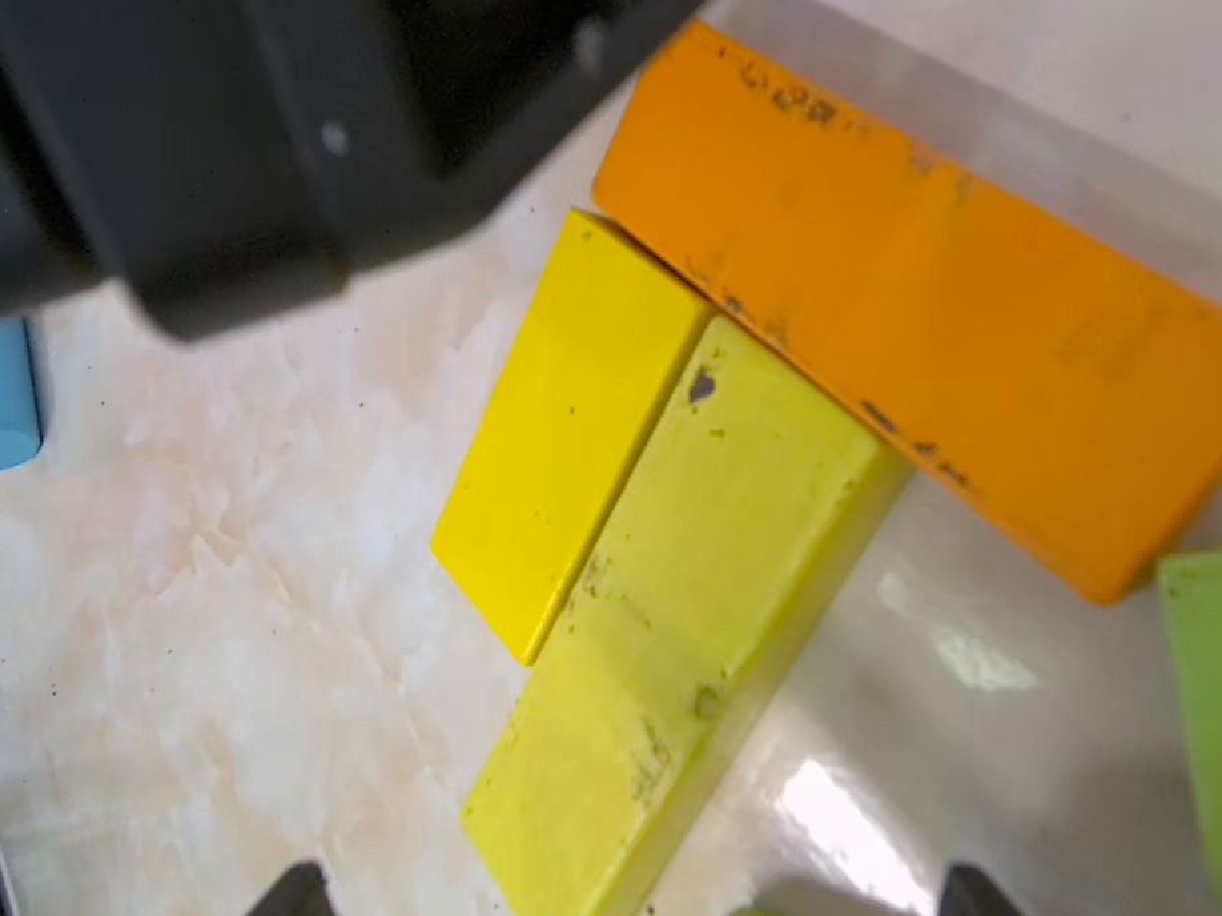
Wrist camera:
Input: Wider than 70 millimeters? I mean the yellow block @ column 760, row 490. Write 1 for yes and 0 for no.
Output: 0
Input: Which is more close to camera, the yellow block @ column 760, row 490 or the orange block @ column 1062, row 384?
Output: orange block
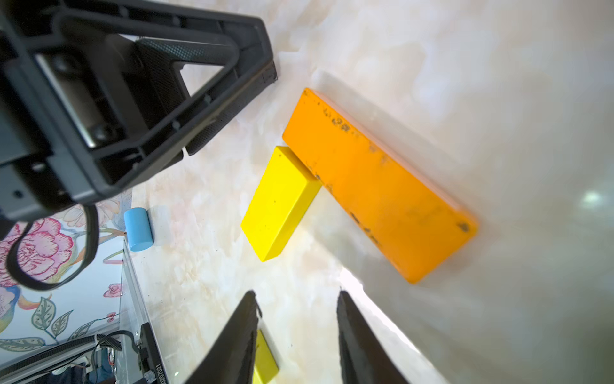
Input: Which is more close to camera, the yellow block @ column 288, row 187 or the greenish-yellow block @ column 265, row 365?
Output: yellow block
